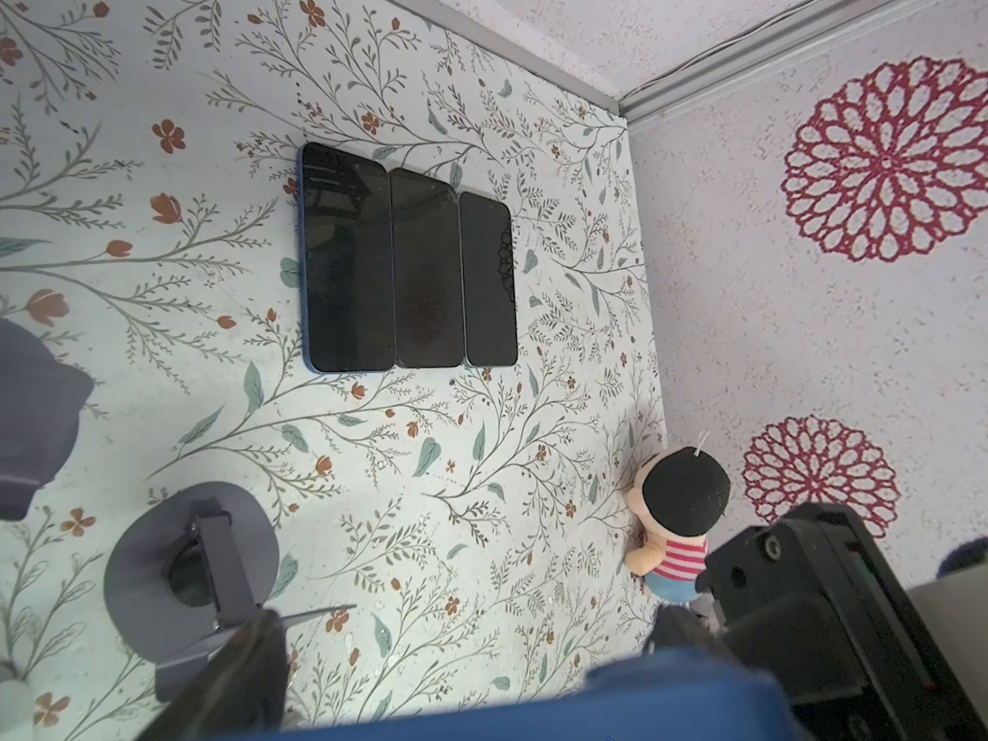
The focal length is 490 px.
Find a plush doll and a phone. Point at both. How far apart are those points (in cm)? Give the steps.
Plush doll: at (678, 497), depth ≈ 57.0 cm
Phone: at (488, 254), depth ≈ 45.1 cm
Gap across the image ≈ 33.0 cm
Depth gap = 57.0 − 45.1 = 11.9 cm
Total distance = √(gap across the image² + depth gap²) = √(33.0² + 11.9²) = 35.1 cm
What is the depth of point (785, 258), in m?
0.65
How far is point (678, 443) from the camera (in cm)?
76.7
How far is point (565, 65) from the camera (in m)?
0.61
